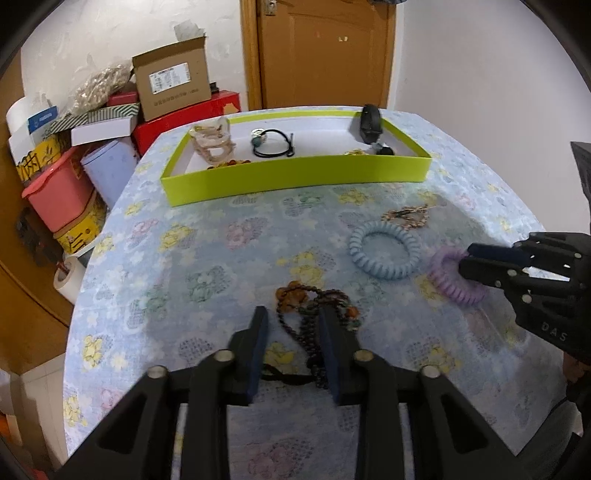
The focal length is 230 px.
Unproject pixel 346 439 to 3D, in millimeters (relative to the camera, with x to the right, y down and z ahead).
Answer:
(27, 93, 83)

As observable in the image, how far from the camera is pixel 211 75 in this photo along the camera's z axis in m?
0.657

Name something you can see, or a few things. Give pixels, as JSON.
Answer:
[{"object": "bead bracelet", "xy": [314, 314]}]

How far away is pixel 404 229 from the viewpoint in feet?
0.534

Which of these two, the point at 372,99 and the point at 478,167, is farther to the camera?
the point at 372,99

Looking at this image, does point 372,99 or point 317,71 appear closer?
point 317,71

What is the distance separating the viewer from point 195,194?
0.191 m

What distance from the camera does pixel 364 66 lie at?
34.73 inches

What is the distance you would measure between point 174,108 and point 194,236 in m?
0.694

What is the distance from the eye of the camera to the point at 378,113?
239 millimetres

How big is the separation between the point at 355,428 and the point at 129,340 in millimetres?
146

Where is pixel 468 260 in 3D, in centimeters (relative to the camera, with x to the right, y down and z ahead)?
(13.2, 0.5, 13.3)

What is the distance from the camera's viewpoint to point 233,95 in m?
0.647

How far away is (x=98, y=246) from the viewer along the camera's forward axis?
16.8 centimetres

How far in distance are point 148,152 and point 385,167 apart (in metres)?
0.363

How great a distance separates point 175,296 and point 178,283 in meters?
0.011

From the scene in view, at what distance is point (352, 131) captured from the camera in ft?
0.989

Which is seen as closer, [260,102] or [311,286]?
[311,286]
